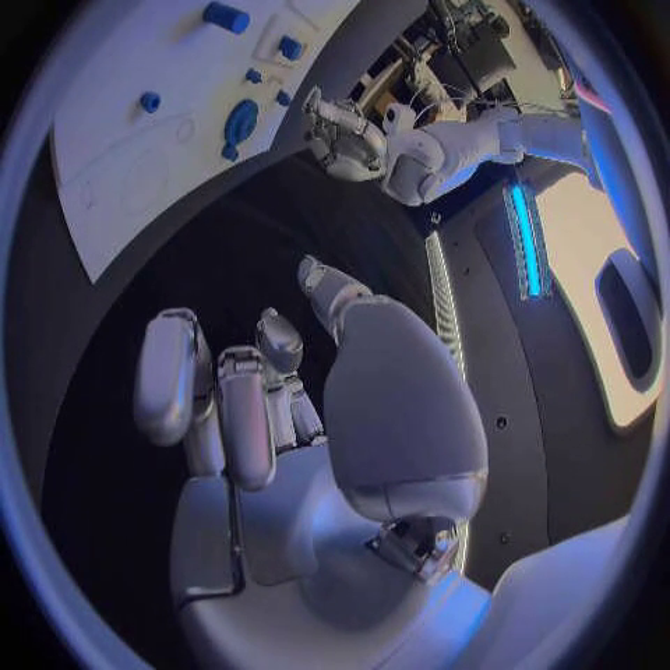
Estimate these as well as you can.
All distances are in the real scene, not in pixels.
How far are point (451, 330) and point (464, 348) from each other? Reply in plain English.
Just about 0.210 m.
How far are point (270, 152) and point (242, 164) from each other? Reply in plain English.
Just about 0.110 m.
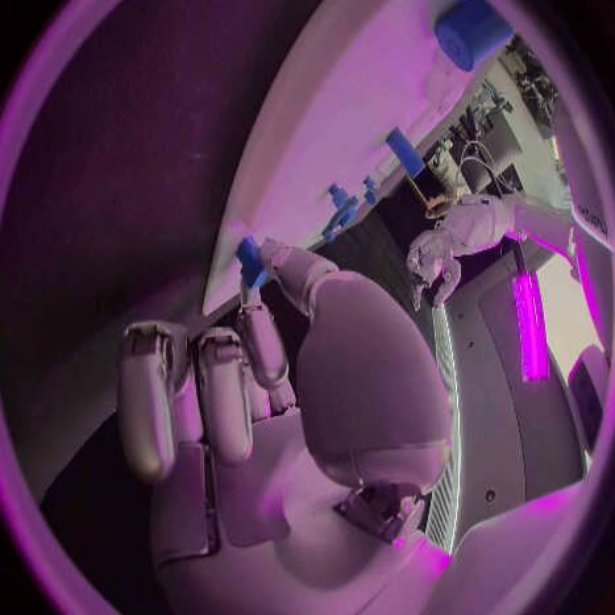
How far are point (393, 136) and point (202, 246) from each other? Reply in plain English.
Just about 0.155 m.
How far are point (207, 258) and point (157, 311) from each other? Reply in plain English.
Just about 0.047 m.
